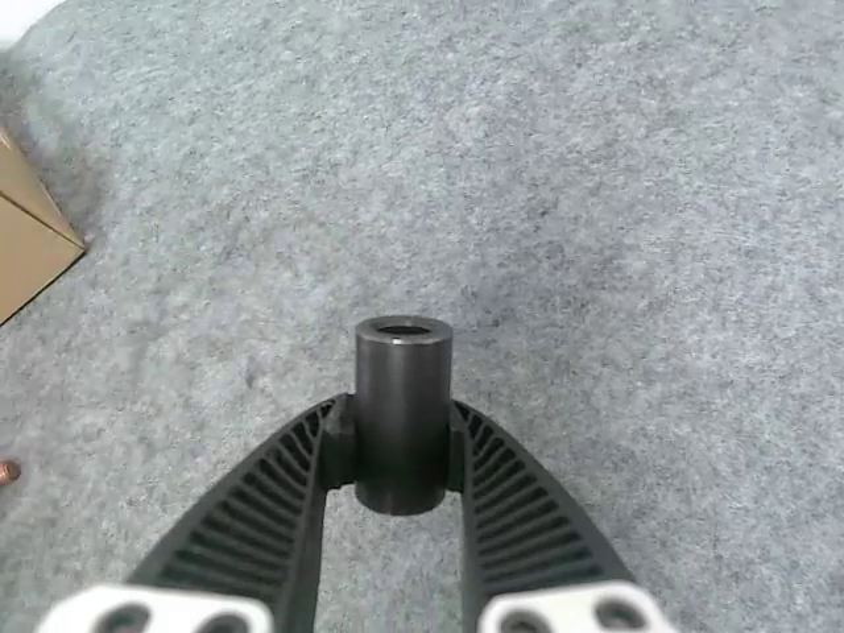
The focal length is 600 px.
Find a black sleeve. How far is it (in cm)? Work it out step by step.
Pixel: (402, 376)
Edges: (402, 315), (402, 514)
Size in pixels = 514 − 315 = 199 px
Physical size ≈ 4.3 cm
Depth = focal length × physical size ÷ size in pixels = 600 × 4.3 ÷ 199 = 13.0 cm
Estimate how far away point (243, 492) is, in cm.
9.8
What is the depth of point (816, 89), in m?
0.26
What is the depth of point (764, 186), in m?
0.24
